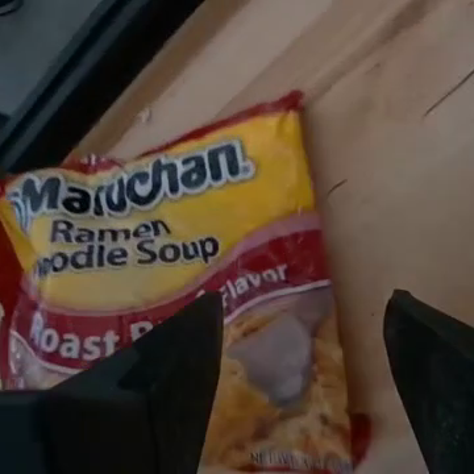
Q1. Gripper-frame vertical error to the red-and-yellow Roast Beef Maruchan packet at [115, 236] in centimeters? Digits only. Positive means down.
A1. -1.3

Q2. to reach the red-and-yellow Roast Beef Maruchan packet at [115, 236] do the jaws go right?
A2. no

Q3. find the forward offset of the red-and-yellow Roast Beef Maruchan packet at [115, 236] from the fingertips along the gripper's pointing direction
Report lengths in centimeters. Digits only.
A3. 2.3

